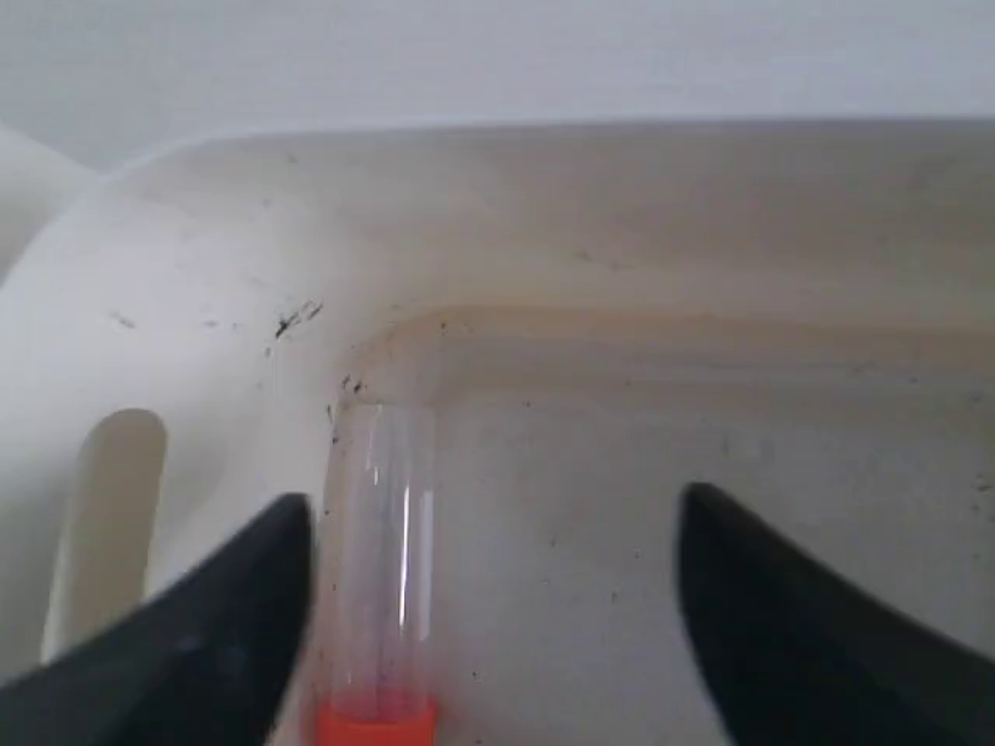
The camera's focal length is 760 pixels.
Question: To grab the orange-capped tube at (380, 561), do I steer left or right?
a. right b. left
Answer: b

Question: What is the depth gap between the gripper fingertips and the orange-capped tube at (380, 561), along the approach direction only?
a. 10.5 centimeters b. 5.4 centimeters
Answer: a

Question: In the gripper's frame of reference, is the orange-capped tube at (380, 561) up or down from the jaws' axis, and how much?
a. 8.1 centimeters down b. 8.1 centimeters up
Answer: a

